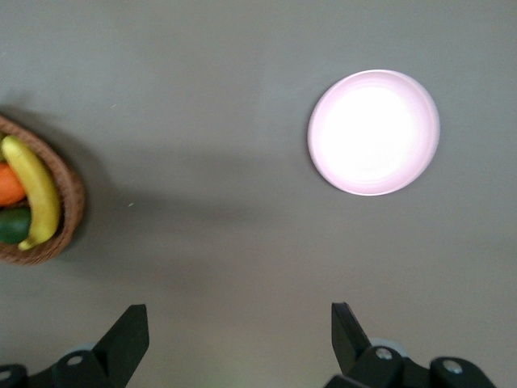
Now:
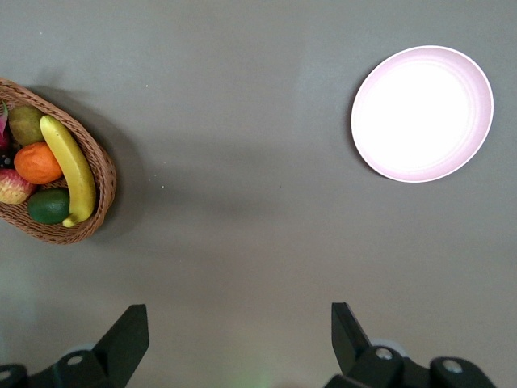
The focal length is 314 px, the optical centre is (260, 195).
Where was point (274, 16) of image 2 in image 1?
[235, 41]
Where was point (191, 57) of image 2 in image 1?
[157, 79]
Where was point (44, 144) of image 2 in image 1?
[5, 165]
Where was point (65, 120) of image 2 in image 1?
[29, 140]
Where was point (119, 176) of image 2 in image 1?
[87, 195]
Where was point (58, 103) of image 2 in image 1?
[23, 124]
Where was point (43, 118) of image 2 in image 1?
[5, 139]
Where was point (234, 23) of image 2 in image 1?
[197, 46]
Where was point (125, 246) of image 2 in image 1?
[94, 264]
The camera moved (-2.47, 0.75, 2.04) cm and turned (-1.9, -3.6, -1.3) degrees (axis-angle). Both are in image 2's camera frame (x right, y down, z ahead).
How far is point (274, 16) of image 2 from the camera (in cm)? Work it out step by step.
Same point in image 1: (235, 41)
Lens distortion: small
Corrected for the turn = (235, 41) rotated by (1.9, 3.6, 1.3) degrees = (258, 28)
Disparity in x = 258 - 274 = -16 px
Pixels from centre = 258 - 260 = -2 px
Depth = (focal length · move right - pixels from centre · move ahead) / disparity = (314 · (-2.47) - (-2) · 2.04) / (-16) = (-775.58 - (-4.08)) / (-16) = -771.5 / (-16) = 48.2 cm
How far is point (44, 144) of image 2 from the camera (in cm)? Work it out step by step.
Same point in image 1: (5, 165)
Lens distortion: small
Corrected for the turn = (5, 165) rotated by (1.9, 3.6, 1.3) degrees = (36, 151)
Disparity in x = 36 - 44 = -8 px, too small to triangulate
Estimated depth ≈ 53.5 cm
